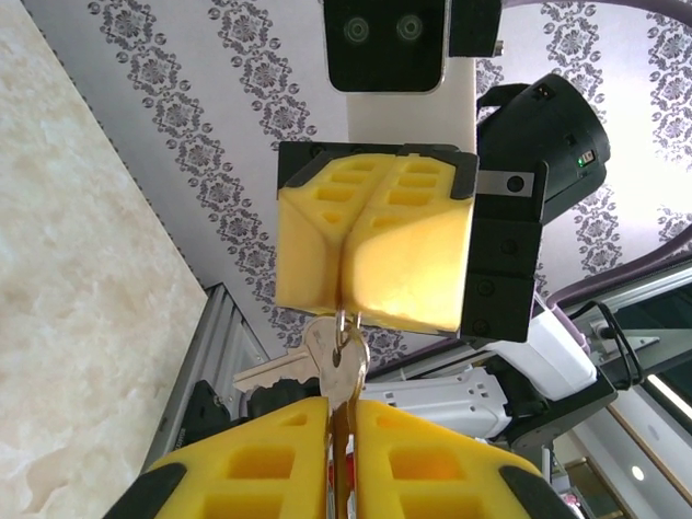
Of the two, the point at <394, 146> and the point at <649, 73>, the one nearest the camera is the point at <394, 146>.
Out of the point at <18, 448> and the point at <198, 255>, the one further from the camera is the point at <198, 255>.
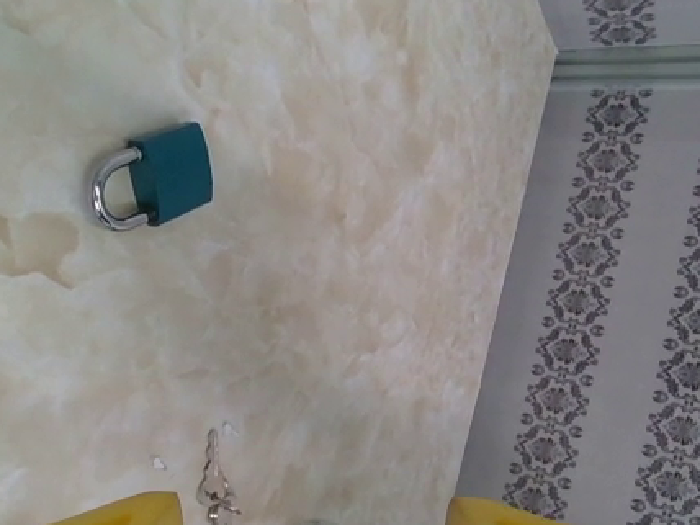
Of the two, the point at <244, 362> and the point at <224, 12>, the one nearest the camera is the point at <224, 12>.
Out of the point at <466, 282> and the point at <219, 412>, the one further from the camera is the point at <466, 282>.
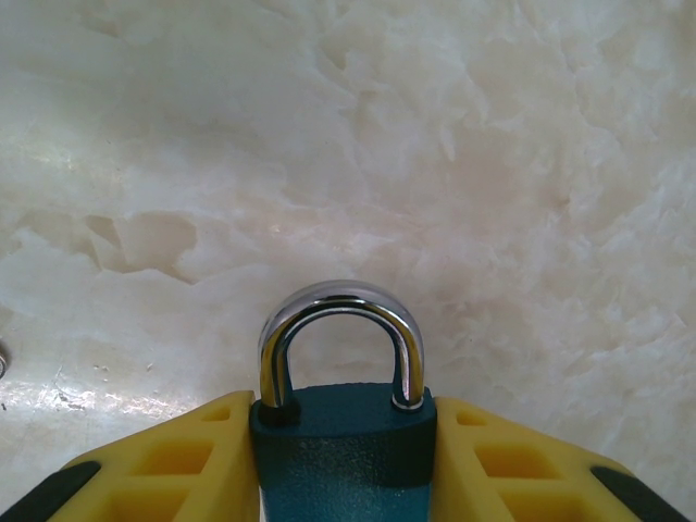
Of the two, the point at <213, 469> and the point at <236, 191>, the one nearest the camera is the point at <213, 469>.
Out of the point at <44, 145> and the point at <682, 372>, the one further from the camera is the point at <682, 372>.
